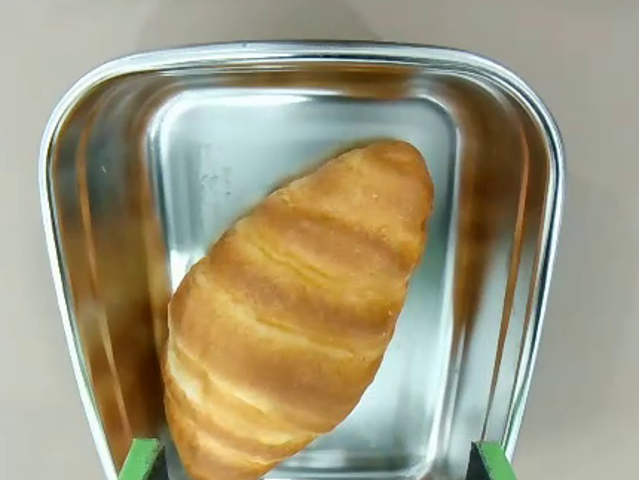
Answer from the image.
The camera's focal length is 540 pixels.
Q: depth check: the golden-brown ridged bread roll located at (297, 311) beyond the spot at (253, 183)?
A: No.
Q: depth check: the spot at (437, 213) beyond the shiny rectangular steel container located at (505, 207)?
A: Yes.
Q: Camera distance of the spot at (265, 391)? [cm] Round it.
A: 14 centimetres.
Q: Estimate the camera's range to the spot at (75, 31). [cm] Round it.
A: 15 centimetres.
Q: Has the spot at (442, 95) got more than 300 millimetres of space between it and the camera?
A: No.
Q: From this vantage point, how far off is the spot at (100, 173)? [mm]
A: 139 millimetres.
